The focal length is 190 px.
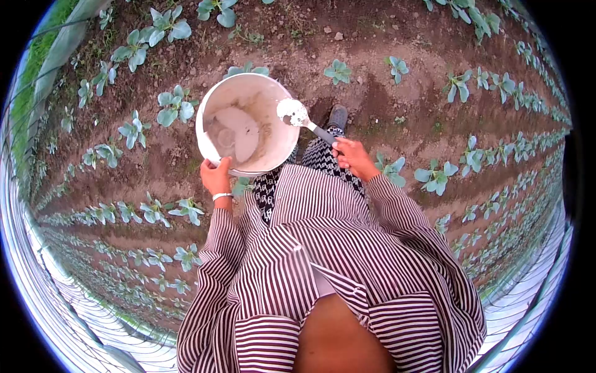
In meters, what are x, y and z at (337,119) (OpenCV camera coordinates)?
(0.297, -0.343, 1.061)

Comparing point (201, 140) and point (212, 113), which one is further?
point (212, 113)

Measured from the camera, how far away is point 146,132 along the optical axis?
1.081 m

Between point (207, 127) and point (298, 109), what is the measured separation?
439 mm

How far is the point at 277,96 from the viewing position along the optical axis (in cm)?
58.5

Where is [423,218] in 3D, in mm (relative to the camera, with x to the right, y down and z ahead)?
(295, 89, 327)

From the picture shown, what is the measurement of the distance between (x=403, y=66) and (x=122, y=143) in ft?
6.766

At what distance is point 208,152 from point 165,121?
66.9 centimetres

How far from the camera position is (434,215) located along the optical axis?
130.6 cm

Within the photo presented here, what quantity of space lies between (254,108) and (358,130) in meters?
0.725

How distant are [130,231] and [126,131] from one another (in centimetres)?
136.5

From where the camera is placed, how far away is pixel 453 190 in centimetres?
125.5

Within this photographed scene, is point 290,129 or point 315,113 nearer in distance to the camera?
point 290,129

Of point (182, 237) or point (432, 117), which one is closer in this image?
point (432, 117)

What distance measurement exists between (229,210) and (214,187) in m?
0.067

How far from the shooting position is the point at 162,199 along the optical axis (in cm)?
134.7

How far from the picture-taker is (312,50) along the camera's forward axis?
3.018 feet

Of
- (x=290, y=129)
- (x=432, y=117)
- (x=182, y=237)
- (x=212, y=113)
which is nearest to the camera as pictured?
(x=290, y=129)

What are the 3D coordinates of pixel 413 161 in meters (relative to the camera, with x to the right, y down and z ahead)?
(0.887, -0.113, 1.125)

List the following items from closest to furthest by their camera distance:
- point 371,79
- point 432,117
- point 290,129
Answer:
point 290,129 < point 371,79 < point 432,117

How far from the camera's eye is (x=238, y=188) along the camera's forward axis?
124.9 cm

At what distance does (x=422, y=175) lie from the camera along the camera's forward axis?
1067 millimetres

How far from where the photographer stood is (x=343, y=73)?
0.853m
